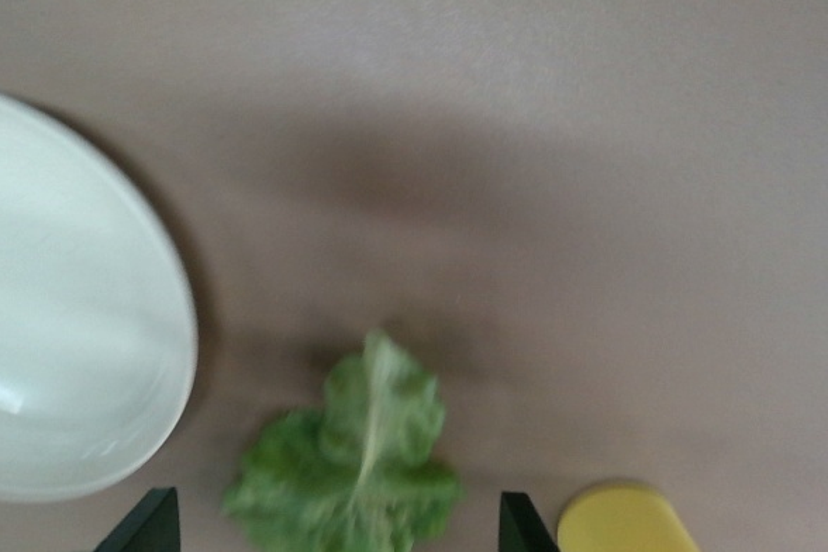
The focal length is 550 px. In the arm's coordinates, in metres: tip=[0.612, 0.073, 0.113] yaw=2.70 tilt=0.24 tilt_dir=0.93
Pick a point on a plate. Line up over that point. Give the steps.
Plate: pixel (62, 314)
Spot straight below the gripper: (365, 363)
Gap right in the picture ≈ -0.148 m
Gap up in the picture ≈ 0.020 m
Picture right, in the arm's axes = (cos(yaw), sin(yaw)) = (cos(2.70), sin(2.70)) = (-0.904, 0.427)
Picture up, in the arm's axes = (-sin(yaw), cos(yaw)) = (-0.427, -0.904)
Move = gap right * picture right + gap up * picture up = -0.148 * (-0.904, 0.427) + 0.020 * (-0.427, -0.904) = (0.125, -0.081) m
Target = tip + move = (0.612, 0.073) + (0.125, -0.081) = (0.737, -0.008) m
Length of the move = sqrt(0.125^2 + (-0.081)^2) = 0.149 m
Already lined up (within 0.02 m)? 0.149 >= 0.02, so no
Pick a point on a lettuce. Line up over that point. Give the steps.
Lettuce: pixel (338, 490)
Spot straight below the gripper: (365, 363)
Gap right in the picture ≈ -0.015 m
Gap up in the picture ≈ -0.070 m
Picture right, in the arm's axes = (cos(yaw), sin(yaw)) = (cos(2.70), sin(2.70)) = (-0.904, 0.427)
Picture up, in the arm's axes = (-sin(yaw), cos(yaw)) = (-0.427, -0.904)
Move = gap right * picture right + gap up * picture up = -0.015 * (-0.904, 0.427) + (-0.070) * (-0.427, -0.904) = (0.043, 0.057) m
Target = tip + move = (0.612, 0.073) + (0.043, 0.057) = (0.655, 0.130) m
Length of the move = sqrt(0.043^2 + 0.057^2) = 0.071 m
Already lined up (within 0.02 m)? 0.071 >= 0.02, so no
